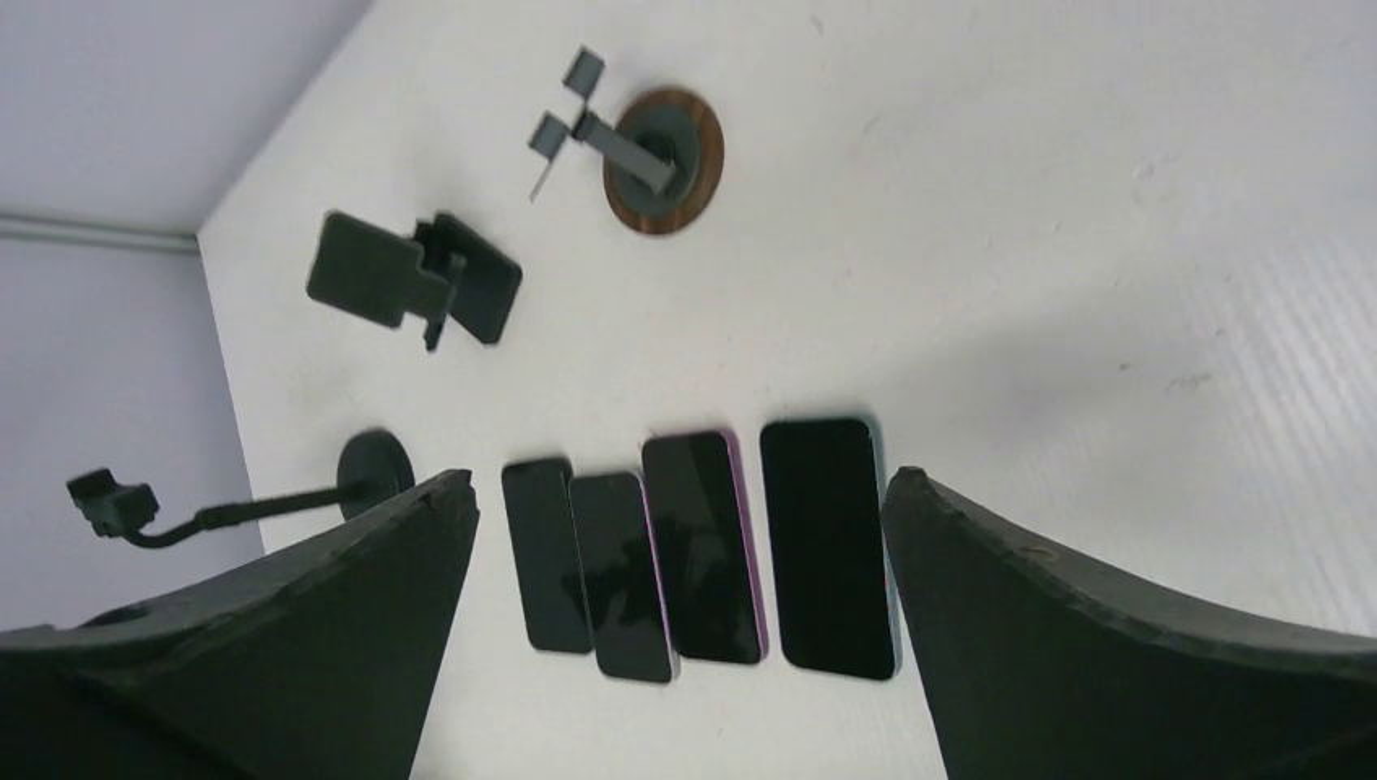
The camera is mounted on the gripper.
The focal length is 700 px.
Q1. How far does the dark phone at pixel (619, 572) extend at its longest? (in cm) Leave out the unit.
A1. 14.4

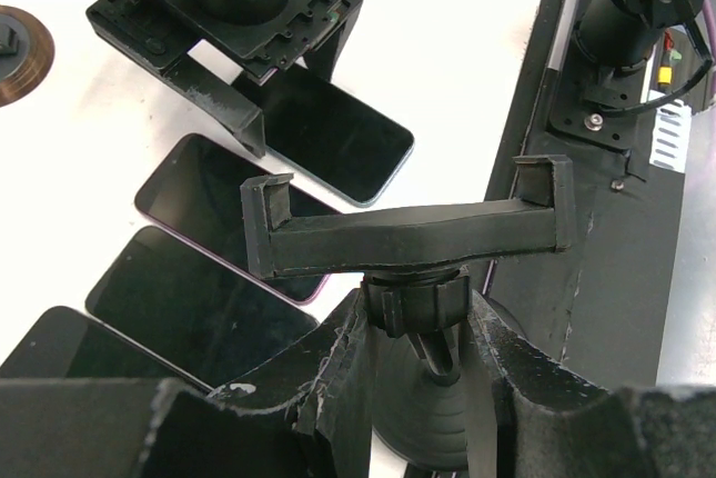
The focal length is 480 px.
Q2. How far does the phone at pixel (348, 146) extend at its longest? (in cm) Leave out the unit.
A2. 14.5

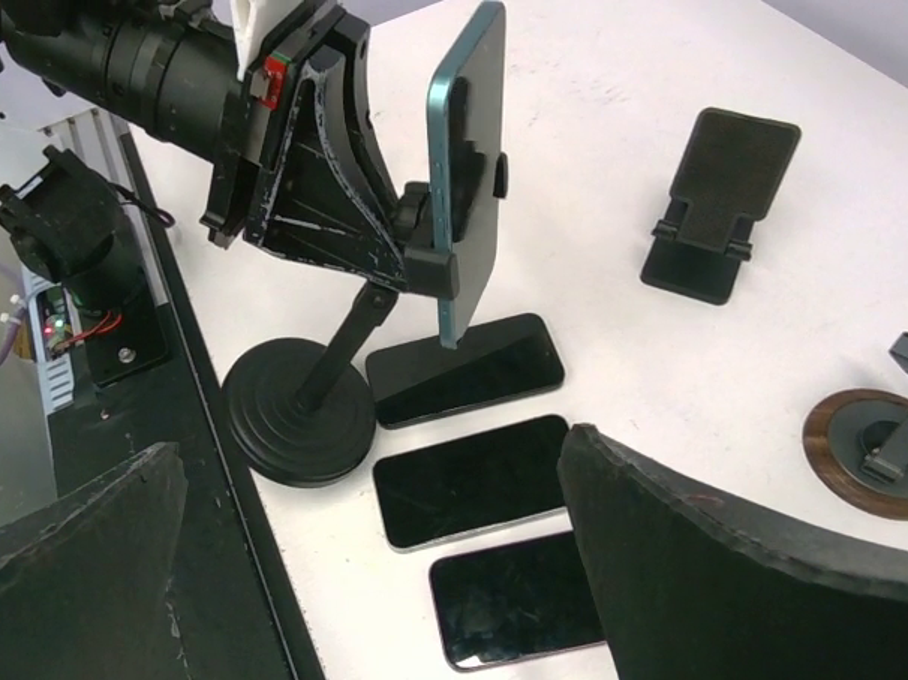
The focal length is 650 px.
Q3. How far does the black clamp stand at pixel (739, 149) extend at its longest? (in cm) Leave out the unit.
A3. 13.8

